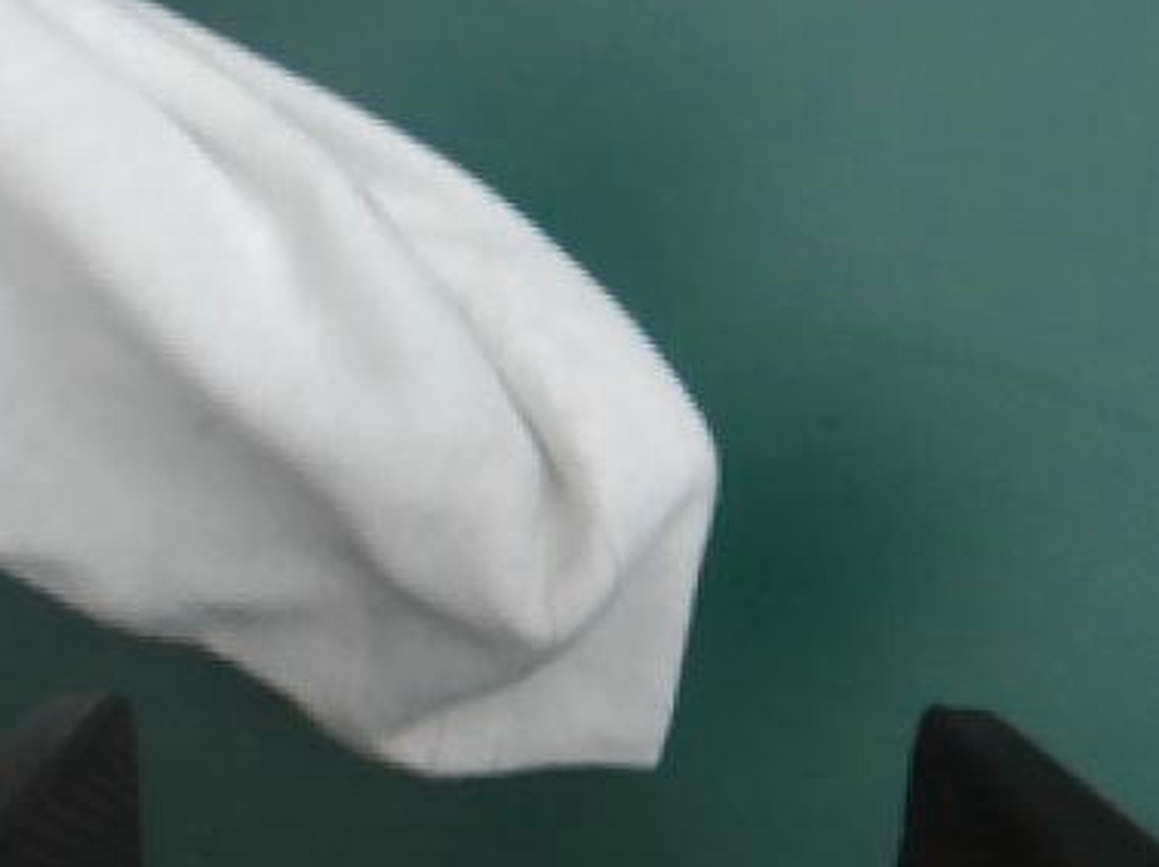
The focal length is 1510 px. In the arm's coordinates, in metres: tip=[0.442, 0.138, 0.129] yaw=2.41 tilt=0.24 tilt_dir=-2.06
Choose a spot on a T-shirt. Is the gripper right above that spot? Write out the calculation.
T-shirt: pixel (450, 518)
Where the gripper would land: (534, 680)
Error right in the picture ≈ -0.008 m
Error up in the picture ≈ 0.020 m
Picture right, in the arm's axes = (cos(yaw), sin(yaw)) = (cos(2.41), sin(2.41)) = (-0.744, 0.668)
Picture up, in the arm's axes = (-sin(yaw), cos(yaw)) = (-0.668, -0.744)
Move = error right × picture right + error up × picture up = -0.008 × (-0.744, 0.668) + 0.020 × (-0.668, -0.744) = (-0.007, -0.020) m
Target = tip + move = (0.442, 0.138) + (-0.007, -0.020) = (0.435, 0.118) m
Distance to move = √((-0.007)² + (-0.020)²) = 0.021 m
Lined up (within 0.02 m)? 0.021 ≥ 0.02, so no
